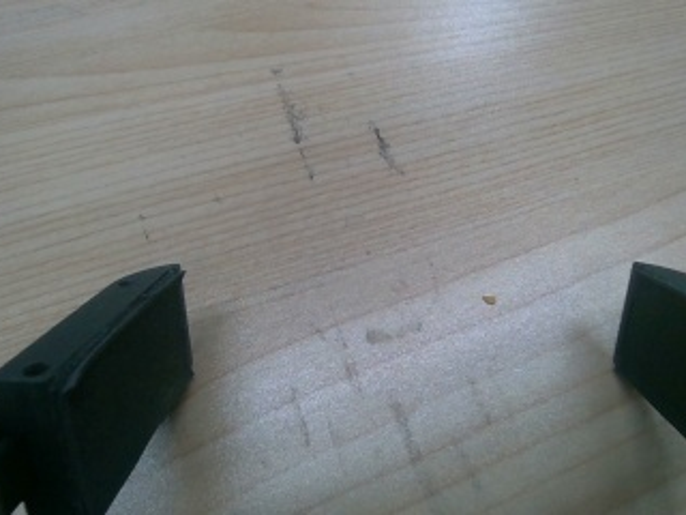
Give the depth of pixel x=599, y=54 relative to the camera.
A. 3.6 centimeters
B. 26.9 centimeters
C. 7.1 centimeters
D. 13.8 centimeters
D
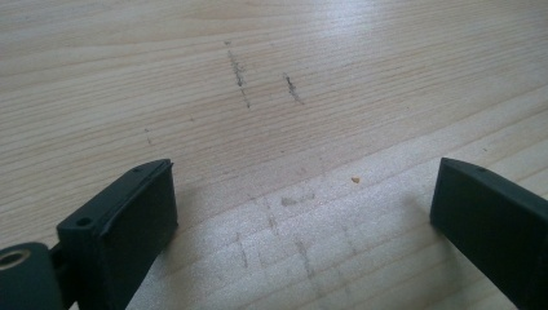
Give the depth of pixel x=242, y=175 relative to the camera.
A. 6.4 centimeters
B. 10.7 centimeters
B
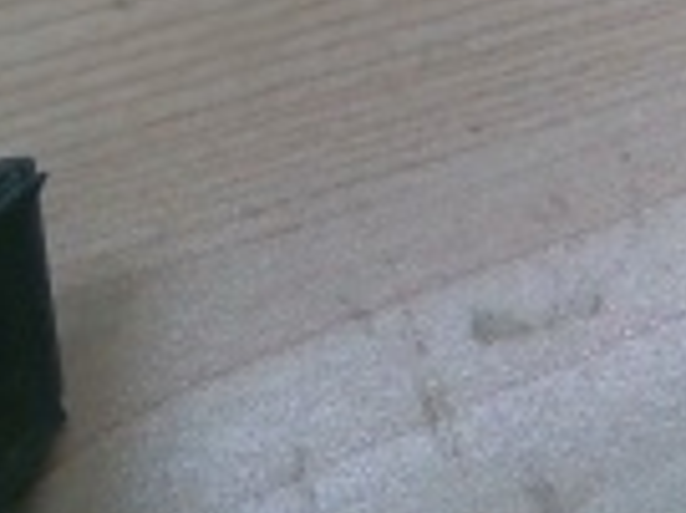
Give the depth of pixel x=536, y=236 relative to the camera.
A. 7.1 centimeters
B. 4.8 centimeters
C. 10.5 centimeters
C
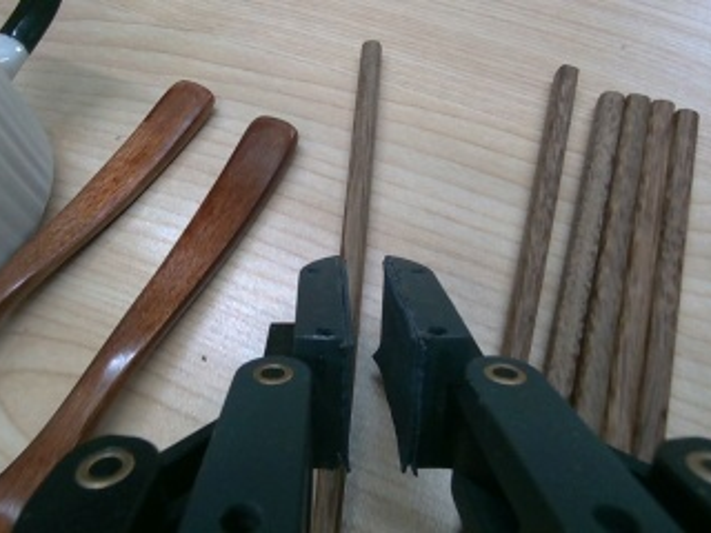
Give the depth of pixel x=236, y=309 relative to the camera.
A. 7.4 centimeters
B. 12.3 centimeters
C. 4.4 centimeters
B
